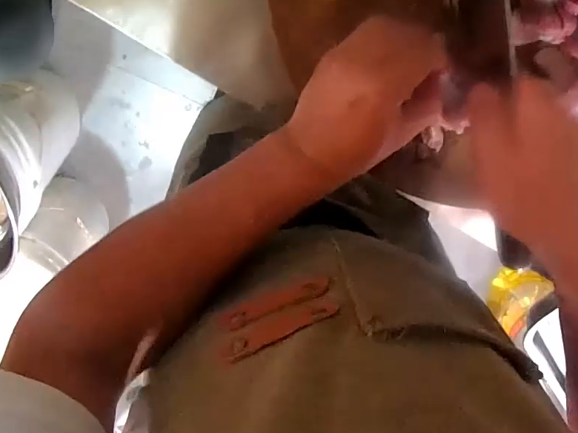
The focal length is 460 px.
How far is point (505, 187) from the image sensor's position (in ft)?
0.810

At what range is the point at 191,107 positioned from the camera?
1252 millimetres

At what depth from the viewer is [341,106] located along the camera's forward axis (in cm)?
28.2

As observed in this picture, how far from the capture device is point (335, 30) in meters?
0.315

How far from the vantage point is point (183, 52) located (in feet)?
1.183

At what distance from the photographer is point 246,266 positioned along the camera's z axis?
30.4cm

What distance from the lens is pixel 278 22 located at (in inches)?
12.35

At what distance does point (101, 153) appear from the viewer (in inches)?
47.21

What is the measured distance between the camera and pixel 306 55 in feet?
1.072
